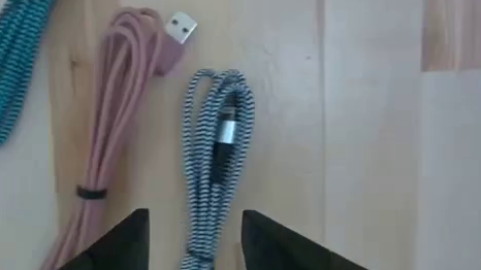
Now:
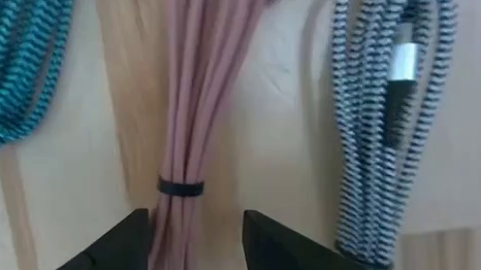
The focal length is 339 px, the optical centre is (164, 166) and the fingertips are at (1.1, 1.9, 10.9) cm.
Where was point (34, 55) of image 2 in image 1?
[2, 101]
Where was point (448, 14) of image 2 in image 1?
[249, 107]
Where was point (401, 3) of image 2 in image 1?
[222, 97]
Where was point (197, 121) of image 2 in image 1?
[107, 149]
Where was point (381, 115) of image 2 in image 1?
[209, 163]
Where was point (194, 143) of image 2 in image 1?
[103, 164]
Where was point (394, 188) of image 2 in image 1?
[216, 209]
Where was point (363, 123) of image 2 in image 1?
[197, 166]
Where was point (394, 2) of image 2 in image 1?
[219, 96]
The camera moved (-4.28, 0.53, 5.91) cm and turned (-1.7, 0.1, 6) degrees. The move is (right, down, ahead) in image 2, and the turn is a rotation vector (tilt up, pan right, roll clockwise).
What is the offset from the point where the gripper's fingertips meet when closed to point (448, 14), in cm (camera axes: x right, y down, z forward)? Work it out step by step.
In image 1: (249, 107)
Lens distortion: small
Corrected for the turn = (249, 107) rotated by (1.7, -0.1, -6) degrees = (242, 88)
Disparity in x = 242 - 448 = -206 px
Pixels from centre = 242 - 164 = 78 px
Depth = (focal length * move right - pixels from centre * move ahead) / disparity = (339 * (-4.28) - 78 * 5.91) / (-206) = (-1450.92 - 460.98) / (-206) = -1911.9 / (-206) = 9.3 cm
Right of the camera = (x - centre x) * depth / focal length = (448 - 164) * 9.3 / 339 = 7.8 cm
Down from the camera = (y - centre y) * depth / focal length = (14 - 166) * 9.3 / 339 = -4.2 cm
Offset = (right, down, depth) - fingertips = (7.8, -4.2, 9.3) - (1.1, 1.9, 10.9) = (6.7, -6.1, -1.6) cm
Between the fingers? no
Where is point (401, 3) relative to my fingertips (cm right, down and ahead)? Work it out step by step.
In image 1: (222, 97)
Lens distortion: small
Corrected for the turn = (222, 97) rotated by (1.7, -0.1, -6) degrees = (214, 81)
Disparity in x = 214 - 401 = -187 px
Pixels from centre = 214 - 164 = 50 px
Depth = (focal length * move right - pixels from centre * move ahead) / disparity = (339 * (-4.28) - 50 * 5.91) / (-187) = (-1450.92 - 295.5) / (-187) = -1746.42 / (-187) = 9.3 cm
Right of the camera = (x - centre x) * depth / focal length = (401 - 164) * 9.3 / 339 = 6.5 cm
Down from the camera = (y - centre y) * depth / focal length = (3 - 166) * 9.3 / 339 = -4.5 cm
Offset = (right, down, depth) - fingertips = (6.5, -4.5, 9.3) - (1.1, 1.9, 10.9) = (5.4, -6.4, -1.6) cm
Between the fingers? no
